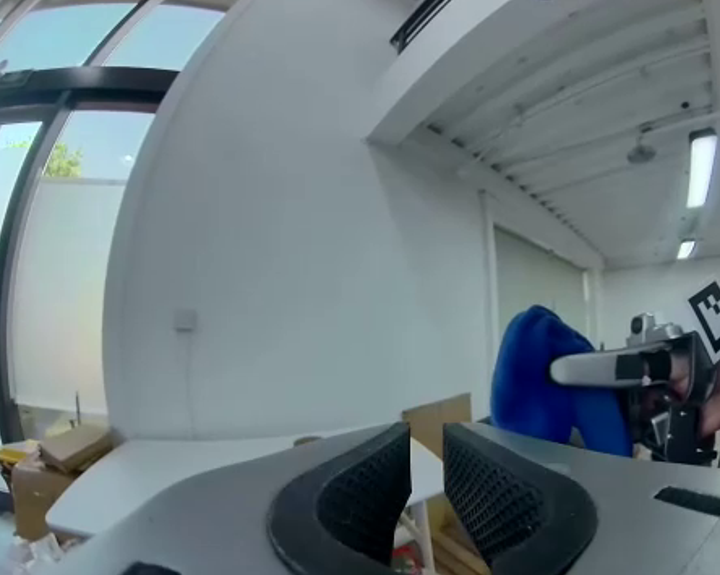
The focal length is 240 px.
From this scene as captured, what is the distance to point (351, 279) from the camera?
1.312 meters

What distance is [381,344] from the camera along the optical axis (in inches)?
52.49

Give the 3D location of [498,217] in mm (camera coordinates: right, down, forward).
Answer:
(1299, -701, 2067)

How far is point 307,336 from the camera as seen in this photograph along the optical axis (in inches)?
46.45

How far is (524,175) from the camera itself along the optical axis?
182.2cm

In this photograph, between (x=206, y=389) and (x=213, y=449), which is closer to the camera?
(x=213, y=449)

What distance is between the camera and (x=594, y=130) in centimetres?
106.6

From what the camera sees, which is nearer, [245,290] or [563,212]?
[245,290]

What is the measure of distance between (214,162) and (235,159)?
0.102 meters

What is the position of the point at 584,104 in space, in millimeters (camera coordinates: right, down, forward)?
(1303, -1212, 925)

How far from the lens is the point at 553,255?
2814 mm

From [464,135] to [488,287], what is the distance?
1.200 metres

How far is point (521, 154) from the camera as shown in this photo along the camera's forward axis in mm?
1572

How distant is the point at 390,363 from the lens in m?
1.338

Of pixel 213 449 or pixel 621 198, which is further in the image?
pixel 621 198

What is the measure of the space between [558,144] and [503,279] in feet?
4.335

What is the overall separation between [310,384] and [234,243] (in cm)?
73.6

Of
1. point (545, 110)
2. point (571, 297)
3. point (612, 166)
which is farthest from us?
point (571, 297)

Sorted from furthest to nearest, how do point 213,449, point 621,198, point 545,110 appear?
point 621,198 → point 545,110 → point 213,449

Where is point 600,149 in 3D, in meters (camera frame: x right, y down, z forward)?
(1.779, -1.151, 1.196)

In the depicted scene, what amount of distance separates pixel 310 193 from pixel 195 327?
832mm

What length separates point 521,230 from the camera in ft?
7.560

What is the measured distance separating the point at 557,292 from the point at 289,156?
3549 mm
